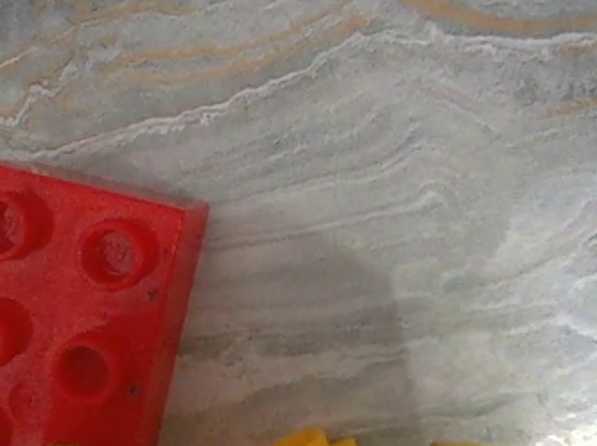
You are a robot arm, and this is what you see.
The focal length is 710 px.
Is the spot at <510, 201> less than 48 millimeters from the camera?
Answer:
Nope
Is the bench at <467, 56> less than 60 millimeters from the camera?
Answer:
Nope
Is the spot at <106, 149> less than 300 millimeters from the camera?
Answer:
Yep
